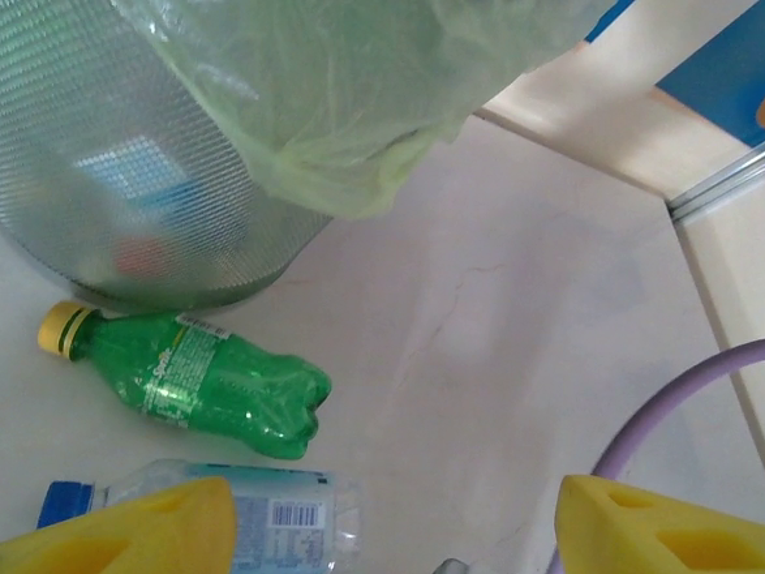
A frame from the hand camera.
<question>Fill the blank with right or left so the sentence is correct for the camera view: 'The gripper is not to the ___ of the blue cap at 68,498.'
Options: left | right</question>
<answer>left</answer>
<question>Scanning the image column by column from right to left, which do you reach first, the blue cap at 68,498 or the green bottle at 187,372?
Options: the green bottle | the blue cap</question>
<answer>the green bottle</answer>
<question>Which side of the image has the green bottle at 187,372 in it, left or right?
Options: right | left</question>
<answer>left</answer>
<question>Sweeping your gaze down the frame from its upper edge, which would you notice first, the green bottle at 187,372 or the blue cap at 68,498?
Options: the blue cap | the green bottle</question>
<answer>the green bottle</answer>
